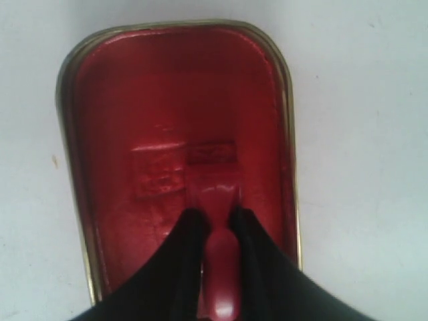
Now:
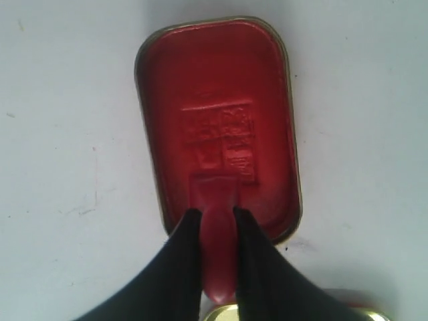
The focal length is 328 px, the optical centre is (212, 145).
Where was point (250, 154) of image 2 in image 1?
hidden
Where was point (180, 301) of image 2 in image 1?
on the gripper
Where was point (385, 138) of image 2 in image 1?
[391, 203]
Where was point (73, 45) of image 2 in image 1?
out of view
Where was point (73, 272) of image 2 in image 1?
out of view
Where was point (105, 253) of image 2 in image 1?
out of view
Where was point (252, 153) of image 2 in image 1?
hidden
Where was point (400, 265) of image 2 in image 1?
out of view
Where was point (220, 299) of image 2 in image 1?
moved
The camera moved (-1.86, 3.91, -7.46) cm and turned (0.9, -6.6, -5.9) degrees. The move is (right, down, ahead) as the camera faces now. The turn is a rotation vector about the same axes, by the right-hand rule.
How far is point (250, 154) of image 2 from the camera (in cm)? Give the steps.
In image 1: hidden, so can't triangulate
Depth by eye ≈ 20.1 cm
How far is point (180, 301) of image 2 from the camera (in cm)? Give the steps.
In image 1: it moves with the camera, so can't triangulate
Depth by eye ≈ 6.6 cm
